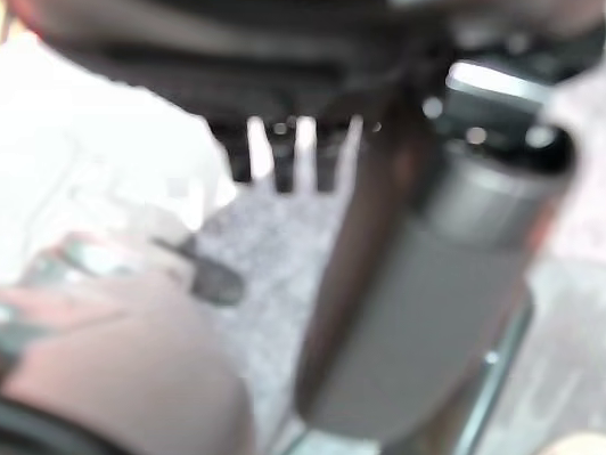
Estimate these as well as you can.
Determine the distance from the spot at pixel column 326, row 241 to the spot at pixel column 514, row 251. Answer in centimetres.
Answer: approx 53.6 cm
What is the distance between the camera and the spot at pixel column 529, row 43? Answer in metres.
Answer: About 0.052 m from the camera.
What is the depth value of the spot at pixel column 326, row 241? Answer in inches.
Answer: I'd say 23.7 in.
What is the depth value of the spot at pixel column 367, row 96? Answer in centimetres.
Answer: That's 6.3 cm.
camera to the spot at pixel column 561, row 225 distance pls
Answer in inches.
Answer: The depth is 30.1 in.
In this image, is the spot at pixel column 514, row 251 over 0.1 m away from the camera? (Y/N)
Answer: N
